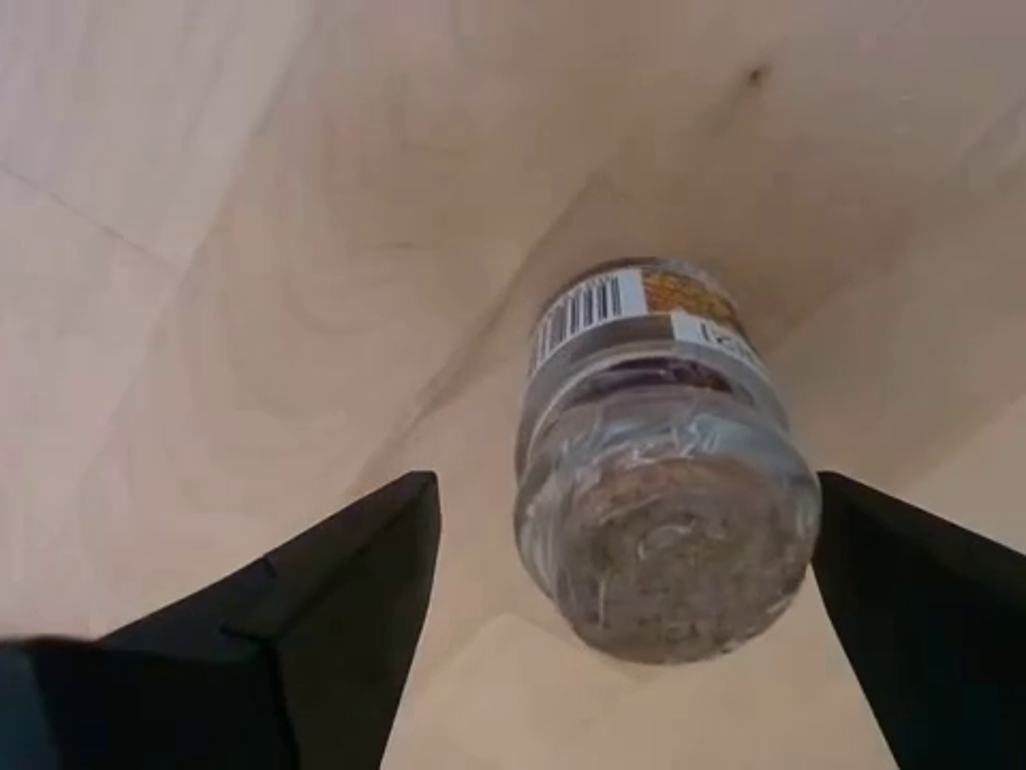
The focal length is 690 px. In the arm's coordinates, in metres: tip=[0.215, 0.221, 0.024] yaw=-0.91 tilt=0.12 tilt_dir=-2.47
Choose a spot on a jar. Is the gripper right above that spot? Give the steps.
Jar: at (663, 475)
Where the gripper would land: (621, 512)
Error right in the picture ≈ 0.002 m
Error up in the picture ≈ 0.025 m
Picture right, in the arm's axes = (cos(yaw), sin(yaw)) = (cos(-0.91), sin(-0.91)) = (0.614, -0.790)
Picture up, in the arm's axes = (-sin(yaw), cos(yaw)) = (0.790, 0.614)
Move = error right × picture right + error up × picture up = 0.002 × (0.614, -0.790) + 0.025 × (0.790, 0.614) = (0.021, 0.014) m
Goal = tip + move = (0.215, 0.221) + (0.021, 0.014) = (0.236, 0.235) m
Length of the move = √(0.021² + 0.014²) = 0.025 m
Lined up (within 0.02 m)? 0.025 ≥ 0.02, so no
